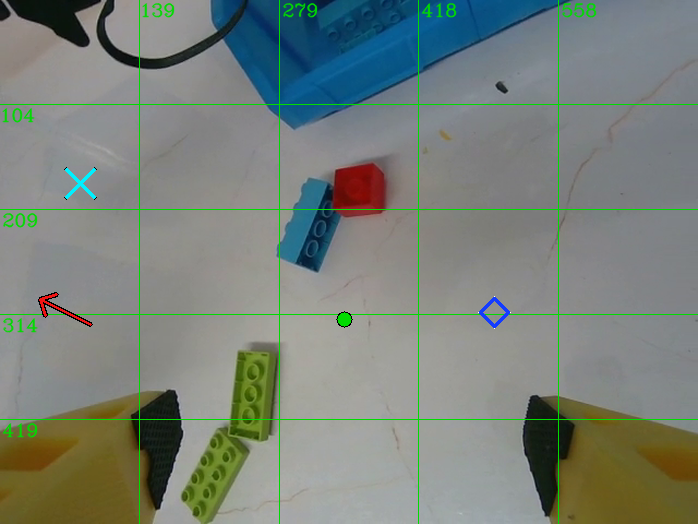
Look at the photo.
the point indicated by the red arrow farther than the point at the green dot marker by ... 20.8 centimeters
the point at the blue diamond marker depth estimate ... 26.2 centimeters
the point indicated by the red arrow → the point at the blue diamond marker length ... 53.1 centimeters
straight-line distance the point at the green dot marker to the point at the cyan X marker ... 42.5 centimeters
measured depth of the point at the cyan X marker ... 53.4 centimeters
